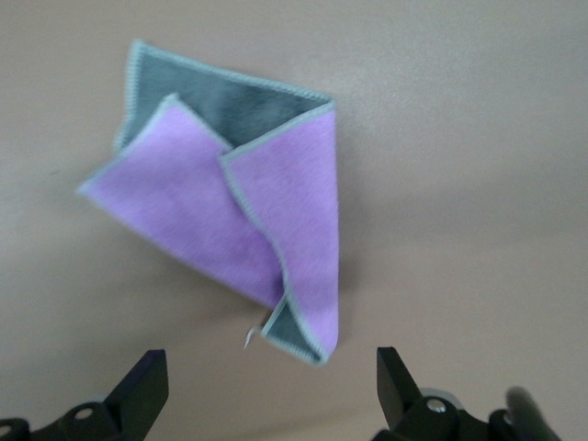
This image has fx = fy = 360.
Reaching the towel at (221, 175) means the fingers travel 4.2 centimeters left, 8.2 centimeters up and 10.6 centimeters forward.
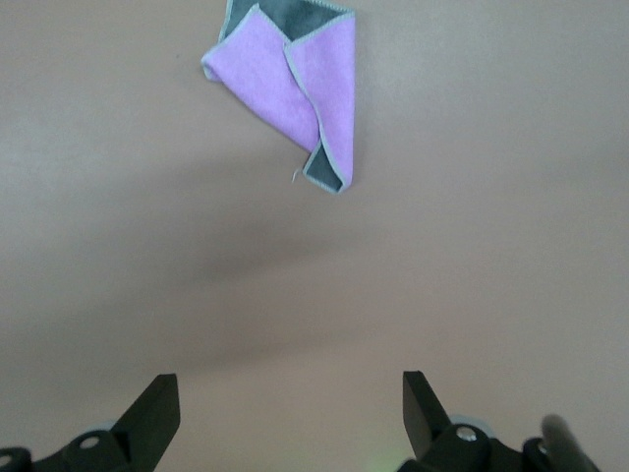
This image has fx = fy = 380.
Reaching the towel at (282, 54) means the fingers travel 2.5 centimeters left, 23.3 centimeters up and 29.0 centimeters forward.
